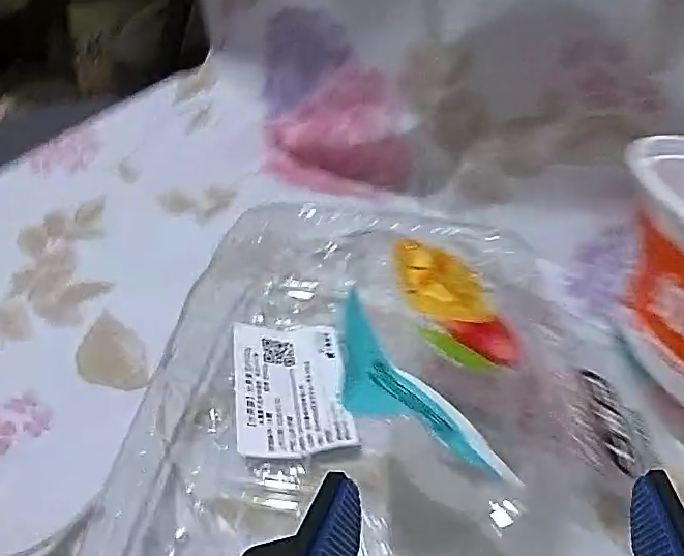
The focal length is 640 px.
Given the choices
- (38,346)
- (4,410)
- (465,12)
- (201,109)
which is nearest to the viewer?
(4,410)

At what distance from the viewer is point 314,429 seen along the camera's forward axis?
0.701 ft

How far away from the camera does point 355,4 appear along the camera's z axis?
13.58 inches

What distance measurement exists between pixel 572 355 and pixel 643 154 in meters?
0.088

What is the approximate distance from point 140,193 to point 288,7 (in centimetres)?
14.5

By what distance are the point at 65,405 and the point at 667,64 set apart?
0.295 metres

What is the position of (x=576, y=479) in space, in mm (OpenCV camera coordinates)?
(78, 69, 198)

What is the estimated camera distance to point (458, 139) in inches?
13.21

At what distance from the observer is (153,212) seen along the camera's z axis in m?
0.346

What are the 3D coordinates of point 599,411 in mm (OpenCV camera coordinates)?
(96, 50, 223)

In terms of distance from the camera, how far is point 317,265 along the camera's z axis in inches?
11.80

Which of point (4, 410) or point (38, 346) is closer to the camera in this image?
point (4, 410)

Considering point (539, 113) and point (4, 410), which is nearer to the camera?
point (4, 410)

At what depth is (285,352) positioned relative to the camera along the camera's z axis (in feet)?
0.800

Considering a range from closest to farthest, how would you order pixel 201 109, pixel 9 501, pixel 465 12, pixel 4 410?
pixel 9 501 → pixel 4 410 → pixel 465 12 → pixel 201 109

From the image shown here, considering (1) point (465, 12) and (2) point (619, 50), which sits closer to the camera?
(2) point (619, 50)

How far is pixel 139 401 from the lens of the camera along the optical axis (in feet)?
0.749

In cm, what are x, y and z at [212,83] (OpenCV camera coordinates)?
(-10.0, -14.2, 45.3)

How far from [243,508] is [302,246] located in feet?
0.500

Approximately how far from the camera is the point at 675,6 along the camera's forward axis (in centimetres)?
23.9

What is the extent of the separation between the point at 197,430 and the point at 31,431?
68 mm

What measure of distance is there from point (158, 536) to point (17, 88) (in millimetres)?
1511

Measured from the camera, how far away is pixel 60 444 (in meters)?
0.212
